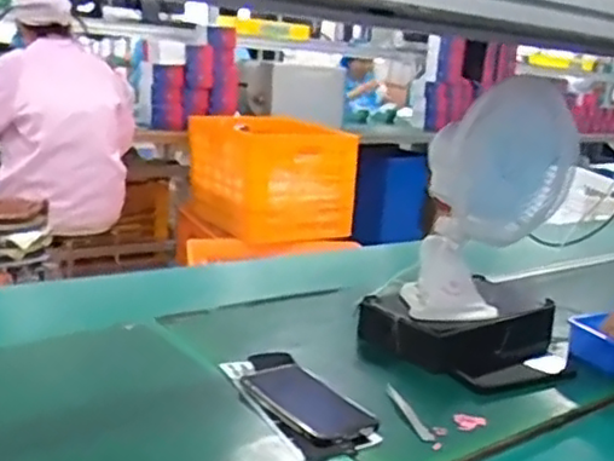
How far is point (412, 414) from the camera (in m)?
0.863
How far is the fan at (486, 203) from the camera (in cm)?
102.4
